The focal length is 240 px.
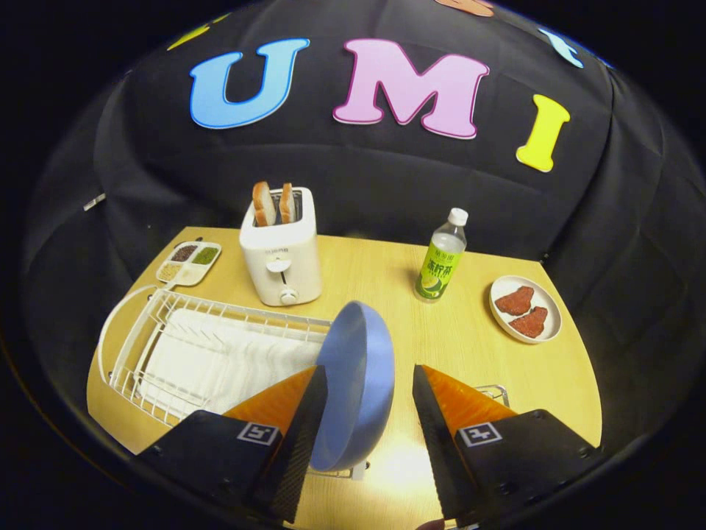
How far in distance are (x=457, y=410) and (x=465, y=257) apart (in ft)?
1.860

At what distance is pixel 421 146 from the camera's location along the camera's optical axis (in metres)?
0.493

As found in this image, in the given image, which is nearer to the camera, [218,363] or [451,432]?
[451,432]

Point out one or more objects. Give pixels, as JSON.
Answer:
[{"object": "wire basket", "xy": [494, 394]}, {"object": "plate", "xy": [357, 383]}]

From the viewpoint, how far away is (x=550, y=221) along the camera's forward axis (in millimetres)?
624

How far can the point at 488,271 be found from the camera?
1.755ft

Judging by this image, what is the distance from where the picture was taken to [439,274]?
15.52 inches

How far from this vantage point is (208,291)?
0.434 metres

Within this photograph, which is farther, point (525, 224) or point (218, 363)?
point (525, 224)

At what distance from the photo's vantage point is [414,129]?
462 mm

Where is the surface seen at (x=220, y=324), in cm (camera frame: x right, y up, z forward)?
(-23.6, -11.4, 36.6)

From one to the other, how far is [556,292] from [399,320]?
481mm

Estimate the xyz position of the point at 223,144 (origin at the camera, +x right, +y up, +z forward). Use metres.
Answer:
(-0.340, 0.351, 0.475)

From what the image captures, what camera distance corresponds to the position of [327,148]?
19.83 inches

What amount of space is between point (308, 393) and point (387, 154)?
1.853ft

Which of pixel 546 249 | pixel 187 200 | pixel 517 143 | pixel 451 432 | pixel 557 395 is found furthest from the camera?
pixel 546 249

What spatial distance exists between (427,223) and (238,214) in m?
0.545

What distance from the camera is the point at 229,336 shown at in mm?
349
